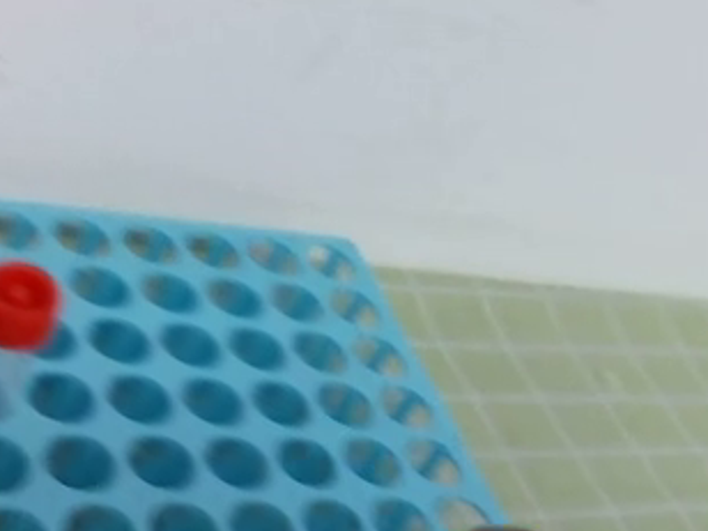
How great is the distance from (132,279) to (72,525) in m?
0.144

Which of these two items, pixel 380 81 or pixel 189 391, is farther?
pixel 380 81

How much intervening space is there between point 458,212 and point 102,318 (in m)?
0.259

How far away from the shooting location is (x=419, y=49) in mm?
680

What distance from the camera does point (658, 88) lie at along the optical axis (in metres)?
0.761

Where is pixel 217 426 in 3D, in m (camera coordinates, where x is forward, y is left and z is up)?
(0.559, 0.055, -0.064)

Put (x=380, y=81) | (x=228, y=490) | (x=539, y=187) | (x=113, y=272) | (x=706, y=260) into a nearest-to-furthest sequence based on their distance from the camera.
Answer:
(x=228, y=490)
(x=113, y=272)
(x=380, y=81)
(x=539, y=187)
(x=706, y=260)

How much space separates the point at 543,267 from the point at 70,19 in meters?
0.353

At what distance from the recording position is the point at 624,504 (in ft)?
2.429

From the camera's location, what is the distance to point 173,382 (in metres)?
0.569

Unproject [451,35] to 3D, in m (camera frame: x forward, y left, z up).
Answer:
(0.681, -0.048, 0.112)

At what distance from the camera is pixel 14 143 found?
2.103 feet

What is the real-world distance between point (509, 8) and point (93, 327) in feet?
0.849

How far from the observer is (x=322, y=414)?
59.5 cm

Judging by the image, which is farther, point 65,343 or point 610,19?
point 610,19

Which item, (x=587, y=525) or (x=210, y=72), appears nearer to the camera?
(x=210, y=72)

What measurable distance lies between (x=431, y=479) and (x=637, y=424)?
236 millimetres

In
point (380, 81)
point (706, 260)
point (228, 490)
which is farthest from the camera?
point (706, 260)

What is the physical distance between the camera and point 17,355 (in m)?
0.487

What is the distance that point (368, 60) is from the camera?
67.4cm

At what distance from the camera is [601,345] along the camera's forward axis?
0.857m

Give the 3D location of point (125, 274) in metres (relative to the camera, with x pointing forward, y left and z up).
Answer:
(0.612, 0.099, -0.004)

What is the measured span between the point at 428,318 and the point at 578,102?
0.487 ft
